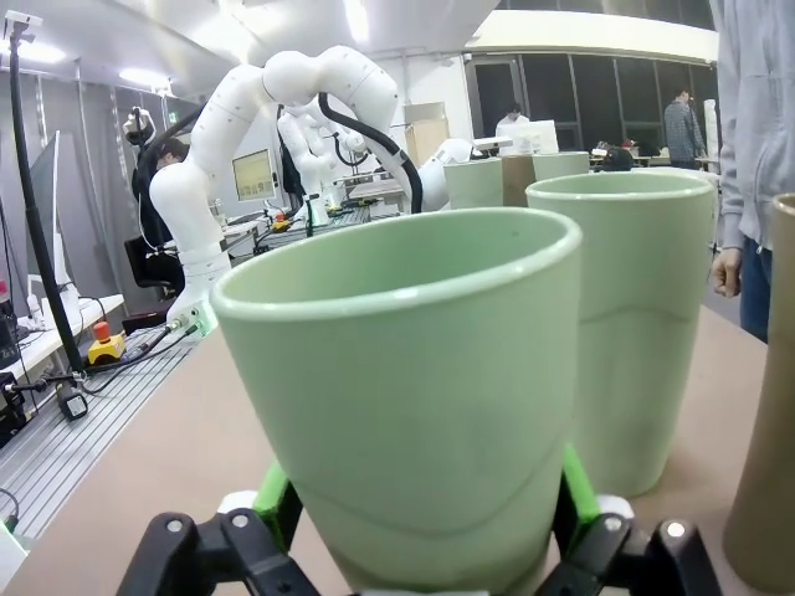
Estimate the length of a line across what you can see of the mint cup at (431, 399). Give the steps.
Actual size ~ 6.0 cm
Edge pixels: (251, 399), (572, 399)
Apparent size = 572 - 251 = 321 px
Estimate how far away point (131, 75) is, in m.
3.875
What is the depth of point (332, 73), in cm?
83.0
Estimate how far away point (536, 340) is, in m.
0.067
